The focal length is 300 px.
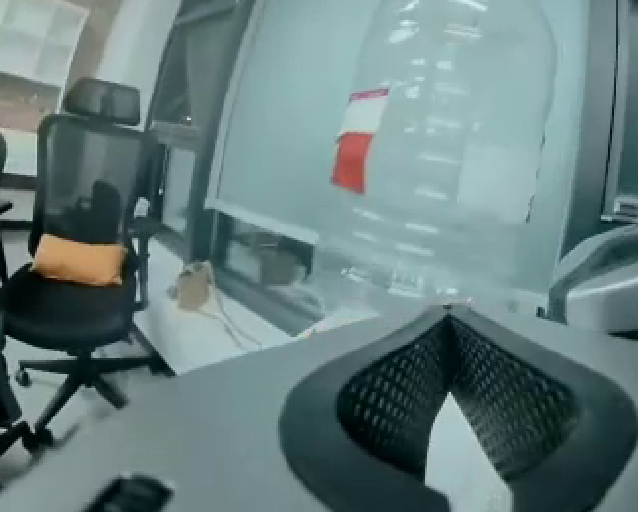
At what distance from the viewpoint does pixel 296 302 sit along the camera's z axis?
4.676 feet

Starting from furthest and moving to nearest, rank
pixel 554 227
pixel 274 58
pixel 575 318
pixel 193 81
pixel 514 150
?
pixel 193 81, pixel 274 58, pixel 554 227, pixel 514 150, pixel 575 318

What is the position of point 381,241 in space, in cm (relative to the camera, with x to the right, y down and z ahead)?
(5.6, -1.3, 27.8)

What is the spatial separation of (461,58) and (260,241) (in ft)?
4.516

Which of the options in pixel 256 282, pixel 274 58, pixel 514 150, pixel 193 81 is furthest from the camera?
pixel 193 81

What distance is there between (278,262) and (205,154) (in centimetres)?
69.1

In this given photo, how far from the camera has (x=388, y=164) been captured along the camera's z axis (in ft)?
0.811

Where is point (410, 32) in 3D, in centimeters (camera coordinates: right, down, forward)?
(7.6, -21.8, 23.0)

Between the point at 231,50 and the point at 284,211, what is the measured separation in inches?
36.41

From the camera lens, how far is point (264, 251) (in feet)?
4.969

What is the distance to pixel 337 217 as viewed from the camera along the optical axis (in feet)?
1.034

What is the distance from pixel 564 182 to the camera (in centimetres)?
61.1

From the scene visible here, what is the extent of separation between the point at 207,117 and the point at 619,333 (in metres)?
1.754

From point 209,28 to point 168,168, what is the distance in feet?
3.309

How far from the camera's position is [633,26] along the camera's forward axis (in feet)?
1.204

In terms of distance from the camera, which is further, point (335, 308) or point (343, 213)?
point (335, 308)

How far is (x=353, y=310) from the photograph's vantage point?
0.331 meters

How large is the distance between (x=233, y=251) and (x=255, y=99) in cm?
78.3

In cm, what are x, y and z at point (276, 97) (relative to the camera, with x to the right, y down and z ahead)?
(-23.6, -70.9, 131.0)

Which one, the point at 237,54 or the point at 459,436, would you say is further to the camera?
the point at 237,54

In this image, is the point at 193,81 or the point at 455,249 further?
the point at 193,81

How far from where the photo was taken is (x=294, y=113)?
1245 millimetres

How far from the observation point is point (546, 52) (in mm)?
197
